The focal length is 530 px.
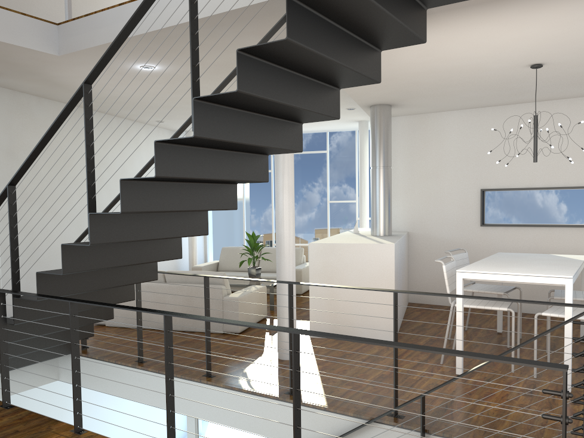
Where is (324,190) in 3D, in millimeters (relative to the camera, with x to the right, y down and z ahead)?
(562, -483, 9165)

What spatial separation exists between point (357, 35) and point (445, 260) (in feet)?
13.1

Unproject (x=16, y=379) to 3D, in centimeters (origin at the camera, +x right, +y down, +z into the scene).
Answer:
(-218, 127, 414)

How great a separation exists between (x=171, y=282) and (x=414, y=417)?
115 inches

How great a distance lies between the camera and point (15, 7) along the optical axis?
219 inches

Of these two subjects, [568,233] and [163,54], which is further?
[568,233]

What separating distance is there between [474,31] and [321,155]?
6003 mm

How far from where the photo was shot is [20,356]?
393 centimetres

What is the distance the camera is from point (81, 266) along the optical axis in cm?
297

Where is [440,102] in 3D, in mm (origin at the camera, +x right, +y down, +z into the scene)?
(1510, -1183, 5429)

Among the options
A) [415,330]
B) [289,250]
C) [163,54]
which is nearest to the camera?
[289,250]

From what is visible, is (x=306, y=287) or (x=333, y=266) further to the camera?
(x=306, y=287)

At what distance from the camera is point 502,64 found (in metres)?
3.96

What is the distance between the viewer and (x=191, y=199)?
9.89 ft

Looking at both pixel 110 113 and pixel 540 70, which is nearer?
pixel 540 70

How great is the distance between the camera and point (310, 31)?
7.21 feet

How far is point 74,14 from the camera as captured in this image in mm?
4278

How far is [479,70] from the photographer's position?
4.13m

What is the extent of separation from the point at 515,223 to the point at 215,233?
18.3 ft

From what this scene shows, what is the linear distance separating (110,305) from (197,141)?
92 centimetres

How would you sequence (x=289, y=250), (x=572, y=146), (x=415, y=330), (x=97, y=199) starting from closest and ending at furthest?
(x=289, y=250) < (x=415, y=330) < (x=572, y=146) < (x=97, y=199)

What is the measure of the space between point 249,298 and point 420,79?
98.1 inches

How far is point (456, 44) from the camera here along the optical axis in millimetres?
3436
